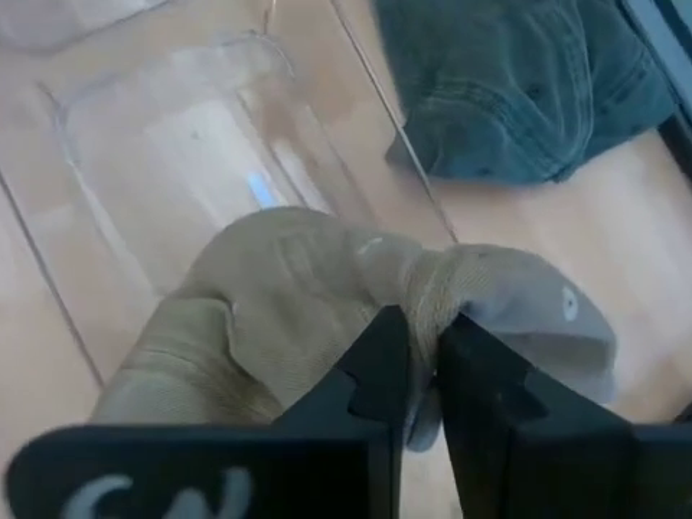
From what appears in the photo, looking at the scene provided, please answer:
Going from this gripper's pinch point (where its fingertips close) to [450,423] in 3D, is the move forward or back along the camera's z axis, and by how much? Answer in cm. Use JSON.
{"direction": "back", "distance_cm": 2.1}

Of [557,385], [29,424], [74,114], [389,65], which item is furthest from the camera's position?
[389,65]

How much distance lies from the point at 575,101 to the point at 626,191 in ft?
0.36

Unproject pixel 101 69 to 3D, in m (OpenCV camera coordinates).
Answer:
(-0.147, -0.114, 0.290)

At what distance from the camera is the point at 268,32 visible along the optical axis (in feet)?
1.03

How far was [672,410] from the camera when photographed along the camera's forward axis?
1.090 ft

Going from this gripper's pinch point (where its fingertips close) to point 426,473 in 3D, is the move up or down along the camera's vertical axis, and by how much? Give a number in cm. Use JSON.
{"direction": "down", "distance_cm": 11.8}

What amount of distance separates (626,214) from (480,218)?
0.403ft

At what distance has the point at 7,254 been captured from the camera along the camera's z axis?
26.8 cm

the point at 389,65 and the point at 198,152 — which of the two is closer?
the point at 198,152

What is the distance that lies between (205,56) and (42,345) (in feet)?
0.64

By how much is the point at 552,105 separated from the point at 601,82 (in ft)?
0.16

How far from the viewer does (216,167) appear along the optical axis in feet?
0.97

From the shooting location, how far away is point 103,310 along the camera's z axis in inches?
10.70

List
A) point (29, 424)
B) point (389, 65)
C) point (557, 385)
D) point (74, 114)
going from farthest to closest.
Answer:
point (389, 65)
point (74, 114)
point (29, 424)
point (557, 385)

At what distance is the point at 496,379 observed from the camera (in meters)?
0.07

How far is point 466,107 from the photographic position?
271 millimetres

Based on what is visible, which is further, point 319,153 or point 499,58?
point 319,153

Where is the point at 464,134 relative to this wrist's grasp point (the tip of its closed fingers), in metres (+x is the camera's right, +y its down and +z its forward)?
(0.053, -0.092, 0.164)

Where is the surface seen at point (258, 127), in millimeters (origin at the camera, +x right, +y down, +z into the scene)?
(-55, -84, 304)

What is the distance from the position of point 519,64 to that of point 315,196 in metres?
0.15

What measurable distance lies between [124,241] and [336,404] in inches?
9.95

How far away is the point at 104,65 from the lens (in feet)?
0.95

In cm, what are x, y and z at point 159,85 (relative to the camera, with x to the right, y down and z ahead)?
(-11.4, -10.7, 29.5)

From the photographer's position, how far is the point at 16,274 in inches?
10.51

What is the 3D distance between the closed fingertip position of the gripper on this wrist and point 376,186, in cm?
21.5
